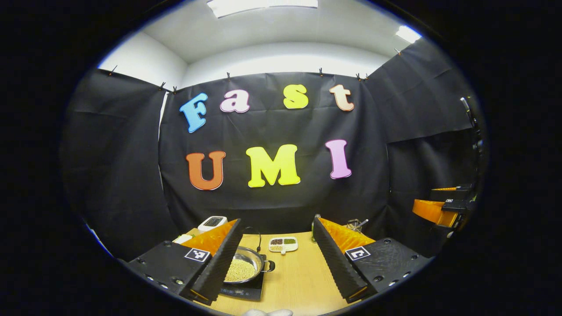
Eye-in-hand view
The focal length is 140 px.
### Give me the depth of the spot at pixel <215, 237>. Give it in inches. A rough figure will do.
4 in

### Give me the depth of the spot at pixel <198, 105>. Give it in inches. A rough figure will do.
35 in

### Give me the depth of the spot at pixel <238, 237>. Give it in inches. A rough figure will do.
5 in

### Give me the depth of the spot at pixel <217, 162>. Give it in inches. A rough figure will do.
34 in

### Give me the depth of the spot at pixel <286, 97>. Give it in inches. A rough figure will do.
37 in

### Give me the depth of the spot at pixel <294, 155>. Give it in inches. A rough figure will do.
35 in

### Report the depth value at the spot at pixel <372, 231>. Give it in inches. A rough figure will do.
32 in

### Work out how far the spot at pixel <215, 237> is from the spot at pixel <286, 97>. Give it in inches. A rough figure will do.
40 in

